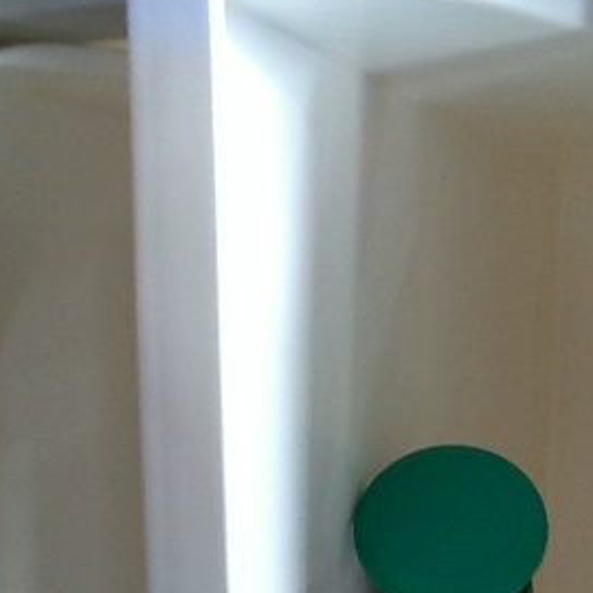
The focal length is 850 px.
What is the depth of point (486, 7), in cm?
11.8
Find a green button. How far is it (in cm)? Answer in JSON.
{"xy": [451, 519], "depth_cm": 18.1}
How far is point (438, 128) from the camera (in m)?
0.201
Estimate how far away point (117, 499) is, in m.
0.192
